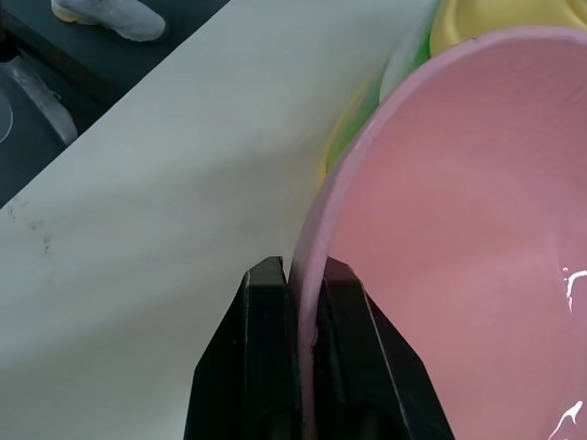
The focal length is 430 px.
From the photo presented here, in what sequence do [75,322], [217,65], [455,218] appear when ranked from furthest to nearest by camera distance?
[217,65]
[75,322]
[455,218]

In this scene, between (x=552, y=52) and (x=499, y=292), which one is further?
(x=499, y=292)

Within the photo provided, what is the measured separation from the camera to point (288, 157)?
0.290 meters

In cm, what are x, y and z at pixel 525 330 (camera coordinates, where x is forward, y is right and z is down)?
(14.9, 8.0, 3.8)

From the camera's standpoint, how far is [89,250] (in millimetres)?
234

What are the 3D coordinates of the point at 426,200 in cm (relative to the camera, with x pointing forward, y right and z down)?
(13.4, 4.1, -0.6)

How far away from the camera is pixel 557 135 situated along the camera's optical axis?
0.136m

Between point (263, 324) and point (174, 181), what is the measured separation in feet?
0.695

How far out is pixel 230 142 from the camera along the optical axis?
0.925ft

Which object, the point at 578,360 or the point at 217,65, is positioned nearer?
the point at 578,360

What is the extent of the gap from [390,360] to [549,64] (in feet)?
0.284

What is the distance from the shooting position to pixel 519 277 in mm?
150

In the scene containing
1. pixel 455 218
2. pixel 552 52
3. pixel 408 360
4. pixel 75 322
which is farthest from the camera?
pixel 75 322

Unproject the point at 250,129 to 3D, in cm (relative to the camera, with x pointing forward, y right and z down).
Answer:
(28.9, -2.9, -6.1)

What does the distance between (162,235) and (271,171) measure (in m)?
0.082

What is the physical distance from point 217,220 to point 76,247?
81 millimetres

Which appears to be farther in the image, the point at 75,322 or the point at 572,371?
the point at 75,322

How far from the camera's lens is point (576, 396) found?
0.495ft

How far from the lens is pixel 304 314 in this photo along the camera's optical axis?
0.071m

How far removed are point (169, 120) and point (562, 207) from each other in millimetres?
220

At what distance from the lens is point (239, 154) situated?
281 millimetres

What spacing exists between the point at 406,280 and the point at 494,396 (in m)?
0.052

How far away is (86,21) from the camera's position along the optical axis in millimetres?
1072
